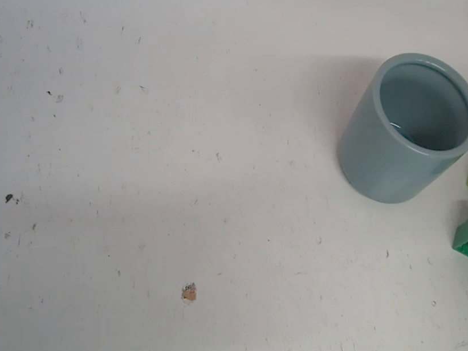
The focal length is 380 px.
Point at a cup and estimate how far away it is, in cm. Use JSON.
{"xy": [431, 115], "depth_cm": 28.1}
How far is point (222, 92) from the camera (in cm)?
30.9
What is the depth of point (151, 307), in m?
0.242
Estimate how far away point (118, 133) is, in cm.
27.9
